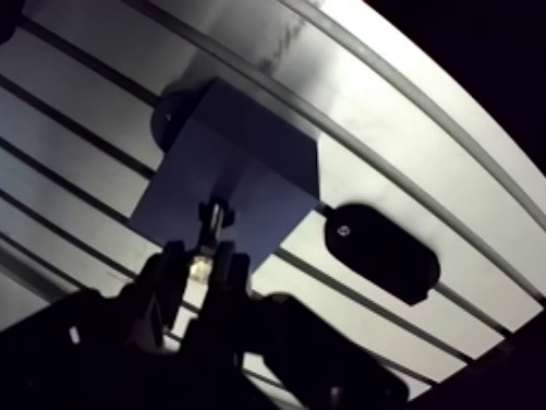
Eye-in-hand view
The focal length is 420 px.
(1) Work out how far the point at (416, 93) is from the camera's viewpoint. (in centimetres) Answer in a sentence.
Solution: By my estimate, the point at (416, 93) is 24cm from the camera.
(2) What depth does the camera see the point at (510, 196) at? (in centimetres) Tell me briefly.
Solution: From the lens, the point at (510, 196) is about 27cm away.
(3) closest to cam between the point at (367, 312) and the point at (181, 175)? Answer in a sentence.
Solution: Comparing the point at (367, 312) and the point at (181, 175), the smaller distance from the camera belongs to the point at (181, 175).
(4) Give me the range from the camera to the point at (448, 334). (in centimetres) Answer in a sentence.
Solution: The distance from the camera to the point at (448, 334) is 35cm.
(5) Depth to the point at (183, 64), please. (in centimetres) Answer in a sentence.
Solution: Looking through the camera, the point at (183, 64) is about 24cm away.
